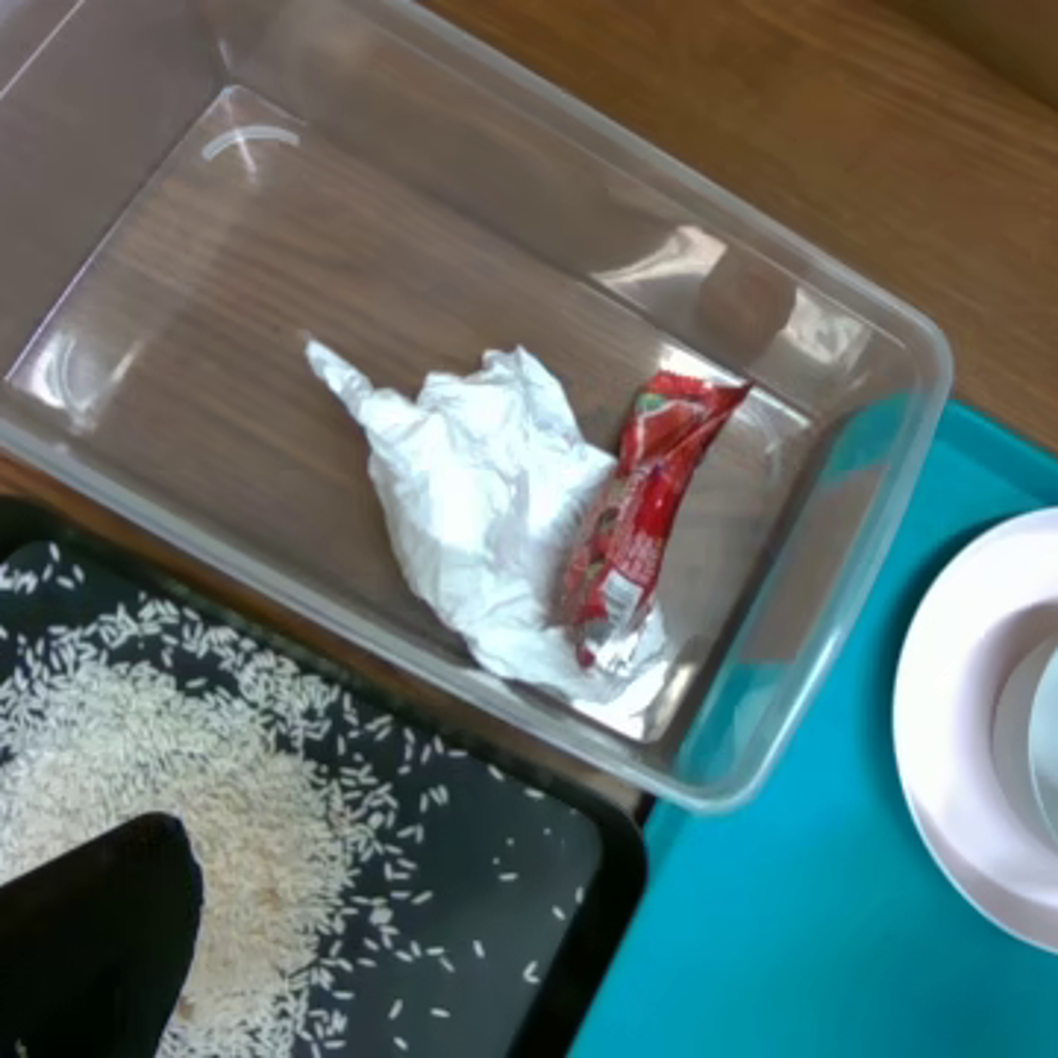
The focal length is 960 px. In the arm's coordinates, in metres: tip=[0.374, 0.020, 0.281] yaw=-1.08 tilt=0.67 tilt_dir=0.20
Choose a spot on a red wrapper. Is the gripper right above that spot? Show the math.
Red wrapper: pixel (686, 407)
Where the gripper would land: (492, 750)
Gap right in the image: about 0.072 m
Gap up in the image: about 0.139 m
Image right, in the arm's axes = (cos(yaw), sin(yaw)) = (cos(-1.08), sin(-1.08)) = (0.471, -0.882)
Image up, in the arm's axes = (-sin(yaw), cos(yaw)) = (0.882, 0.471)
Move = gap right * image right + gap up * image up = 0.072 * (0.471, -0.882) + 0.139 * (0.882, 0.471) = (0.157, 0.002) m
New position = tip + move = (0.374, 0.020) + (0.157, 0.002) = (0.531, 0.022) m
Length of the move = sqrt(0.157^2 + 0.002^2) = 0.157 m
Lined up (within 0.02 m)? 0.157 >= 0.02, so no
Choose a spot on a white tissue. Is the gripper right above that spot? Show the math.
White tissue: pixel (489, 471)
Where the gripper would land: (492, 750)
Gap right in the image: about -0.008 m
Gap up in the image: about 0.100 m
Image right, in the arm's axes = (cos(yaw), sin(yaw)) = (cos(-1.08), sin(-1.08)) = (0.471, -0.882)
Image up, in the arm's axes = (-sin(yaw), cos(yaw)) = (0.882, 0.471)
Move = gap right * image right + gap up * image up = -0.008 * (0.471, -0.882) + 0.100 * (0.882, 0.471) = (0.084, 0.054) m
New position = tip + move = (0.374, 0.020) + (0.084, 0.054) = (0.458, 0.074) m
Length of the move = sqrt(0.084^2 + 0.054^2) = 0.100 m
Lined up (within 0.02 m)? 0.100 >= 0.02, so no
